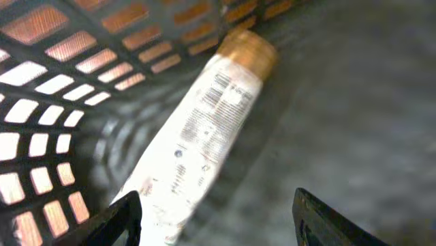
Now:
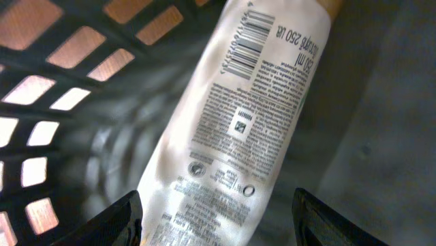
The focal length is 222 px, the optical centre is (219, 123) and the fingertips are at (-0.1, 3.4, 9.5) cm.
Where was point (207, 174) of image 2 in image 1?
[184, 157]
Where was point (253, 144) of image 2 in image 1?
[211, 143]
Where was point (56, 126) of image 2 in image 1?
[81, 114]
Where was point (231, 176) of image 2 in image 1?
[197, 159]
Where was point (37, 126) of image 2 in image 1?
[71, 113]
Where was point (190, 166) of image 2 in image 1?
[175, 151]
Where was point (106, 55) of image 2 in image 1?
[129, 76]
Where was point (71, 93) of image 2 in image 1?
[99, 94]
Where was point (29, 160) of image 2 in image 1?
[62, 135]
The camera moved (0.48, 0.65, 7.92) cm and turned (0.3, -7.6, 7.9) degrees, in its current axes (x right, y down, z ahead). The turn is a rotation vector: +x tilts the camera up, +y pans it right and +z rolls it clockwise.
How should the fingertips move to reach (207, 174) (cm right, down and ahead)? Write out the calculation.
In image 1: (184, 157)
Lens distortion: small, but the shift is too small to rely on once the turn is undone
Depth ≈ 10.4 cm
Right of the camera = (x - centre x) × depth / focal length = (207 - 219) × 10.4 / 222 = -0.6 cm
Down from the camera = (y - centre y) × depth / focal length = (174 - 123) × 10.4 / 222 = 2.4 cm
From the fingertips = (right, down, depth) - fingertips = (-0.6, 2.4, 10.4) - (-0.1, 3.4, 9.5) = (-0.5, -1.0, 0.9) cm
Between the fingers? maybe
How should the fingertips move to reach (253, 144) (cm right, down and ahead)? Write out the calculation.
In image 1: (211, 143)
Lens distortion: small, but the shift is too small to rely on once the turn is undone
Depth ≈ 9.7 cm
Right of the camera = (x - centre x) × depth / focal length = (253 - 219) × 9.7 / 222 = 1.5 cm
Down from the camera = (y - centre y) × depth / focal length = (144 - 123) × 9.7 / 222 = 0.9 cm
From the fingertips = (right, down, depth) - fingertips = (1.5, 0.9, 9.7) - (-0.1, 3.4, 9.5) = (1.6, -2.5, 0.2) cm
Between the fingers? no
